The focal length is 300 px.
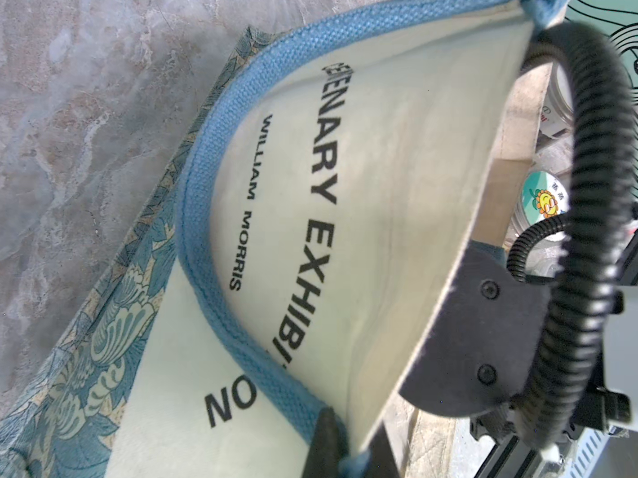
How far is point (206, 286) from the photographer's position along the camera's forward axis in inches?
5.53

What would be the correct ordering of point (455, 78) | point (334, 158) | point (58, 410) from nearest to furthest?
point (455, 78) → point (334, 158) → point (58, 410)

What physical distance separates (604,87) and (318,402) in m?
0.10

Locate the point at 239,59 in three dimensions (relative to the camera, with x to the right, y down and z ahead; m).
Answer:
(-0.085, -0.183, 0.344)

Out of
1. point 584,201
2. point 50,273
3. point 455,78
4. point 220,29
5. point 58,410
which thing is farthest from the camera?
point 220,29

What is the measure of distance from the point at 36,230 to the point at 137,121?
0.12 m

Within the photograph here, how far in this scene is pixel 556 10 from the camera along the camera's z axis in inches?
3.47

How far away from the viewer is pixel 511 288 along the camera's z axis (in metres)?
0.10

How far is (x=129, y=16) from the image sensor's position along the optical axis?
0.32m

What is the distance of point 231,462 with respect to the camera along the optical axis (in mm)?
117

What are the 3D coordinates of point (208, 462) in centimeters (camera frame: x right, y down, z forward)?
(-4.4, 8.4, 12.3)

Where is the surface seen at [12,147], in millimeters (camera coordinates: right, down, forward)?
(-250, -70, 275)

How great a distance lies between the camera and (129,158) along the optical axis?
0.29 metres

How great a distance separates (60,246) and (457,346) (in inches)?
12.24

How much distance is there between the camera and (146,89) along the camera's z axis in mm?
312

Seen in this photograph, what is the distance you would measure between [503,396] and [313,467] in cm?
6.6

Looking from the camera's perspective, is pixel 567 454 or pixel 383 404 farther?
pixel 567 454

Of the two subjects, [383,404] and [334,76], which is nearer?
[383,404]

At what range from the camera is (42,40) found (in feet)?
0.97

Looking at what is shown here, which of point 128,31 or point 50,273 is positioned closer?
point 50,273

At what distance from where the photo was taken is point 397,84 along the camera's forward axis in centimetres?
10.2

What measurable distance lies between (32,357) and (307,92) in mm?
284

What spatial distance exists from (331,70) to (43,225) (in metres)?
0.27
